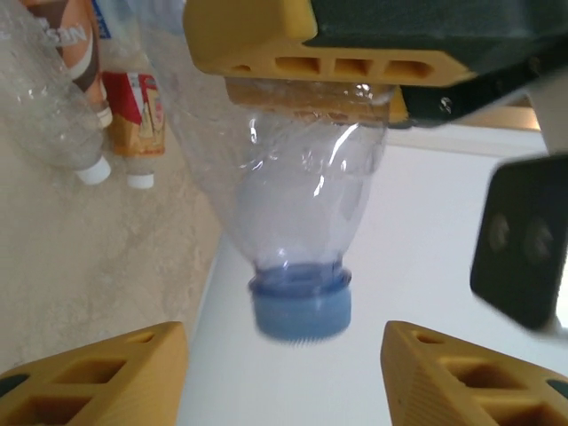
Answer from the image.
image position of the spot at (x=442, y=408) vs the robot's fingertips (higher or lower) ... lower
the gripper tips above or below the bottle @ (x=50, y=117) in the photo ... below
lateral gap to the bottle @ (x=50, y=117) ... 8 in left
